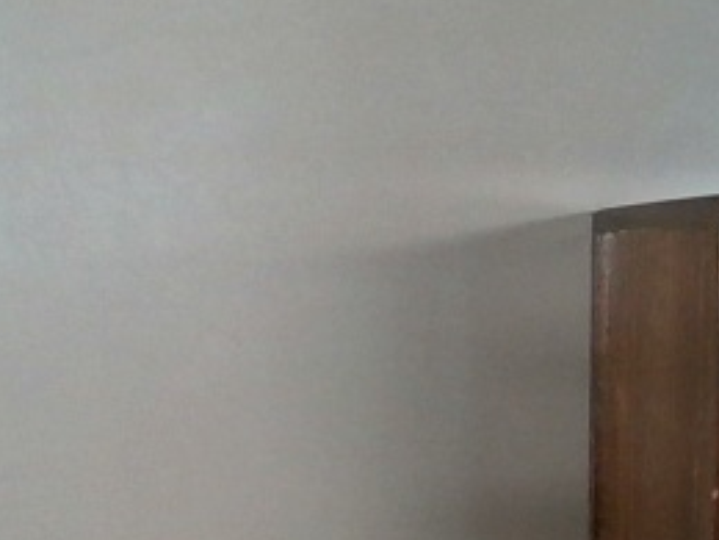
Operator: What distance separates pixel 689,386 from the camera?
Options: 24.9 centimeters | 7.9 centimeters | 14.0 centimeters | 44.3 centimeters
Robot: 44.3 centimeters
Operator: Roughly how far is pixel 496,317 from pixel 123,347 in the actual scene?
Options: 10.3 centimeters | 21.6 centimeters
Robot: 21.6 centimeters
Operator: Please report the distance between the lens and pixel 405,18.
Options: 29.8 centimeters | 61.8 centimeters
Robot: 61.8 centimeters
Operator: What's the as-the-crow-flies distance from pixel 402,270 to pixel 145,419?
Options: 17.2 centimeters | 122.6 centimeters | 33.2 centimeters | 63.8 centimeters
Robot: 17.2 centimeters
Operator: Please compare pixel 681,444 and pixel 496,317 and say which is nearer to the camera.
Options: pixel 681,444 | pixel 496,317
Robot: pixel 681,444
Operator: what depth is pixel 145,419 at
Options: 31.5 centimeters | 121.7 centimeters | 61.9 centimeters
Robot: 61.9 centimeters
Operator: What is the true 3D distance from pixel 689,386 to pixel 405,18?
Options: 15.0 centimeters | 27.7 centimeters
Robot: 27.7 centimeters
